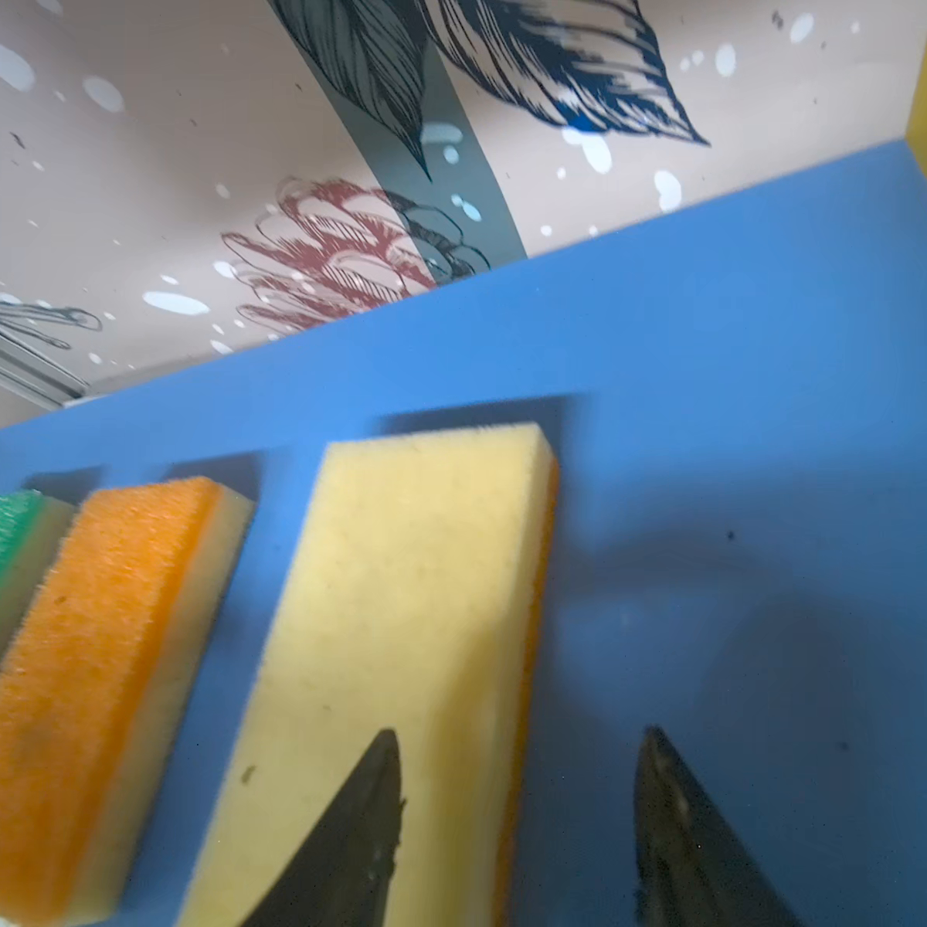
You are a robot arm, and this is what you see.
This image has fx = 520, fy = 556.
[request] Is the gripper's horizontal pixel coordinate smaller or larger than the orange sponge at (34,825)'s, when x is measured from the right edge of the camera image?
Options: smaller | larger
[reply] smaller
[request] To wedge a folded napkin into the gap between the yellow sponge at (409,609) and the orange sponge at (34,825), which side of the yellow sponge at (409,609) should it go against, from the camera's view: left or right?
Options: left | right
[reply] left
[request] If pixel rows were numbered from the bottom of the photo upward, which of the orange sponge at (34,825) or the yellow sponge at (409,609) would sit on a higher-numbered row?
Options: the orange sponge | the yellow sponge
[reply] the yellow sponge
